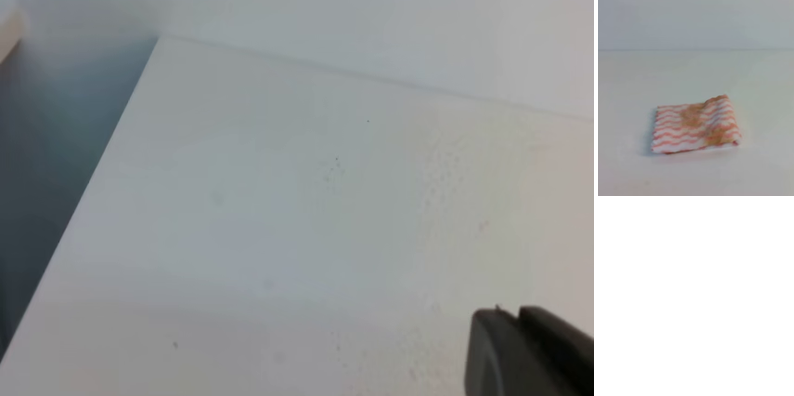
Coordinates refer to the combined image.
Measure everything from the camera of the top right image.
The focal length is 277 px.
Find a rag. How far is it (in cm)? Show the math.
Pixel: (696, 124)
Edges: (653, 130), (735, 119)
Span in the image = √((735 − 653)² + (130 − 119)²) = 83 px
Actual span ≈ 10.6 cm
Distance from the camera = focal length × actual span ÷ span in the image = 277 × 10.6 ÷ 83 = 35.4 cm
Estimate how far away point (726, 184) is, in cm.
30.1
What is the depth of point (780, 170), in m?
0.323
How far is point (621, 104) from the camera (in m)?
0.403
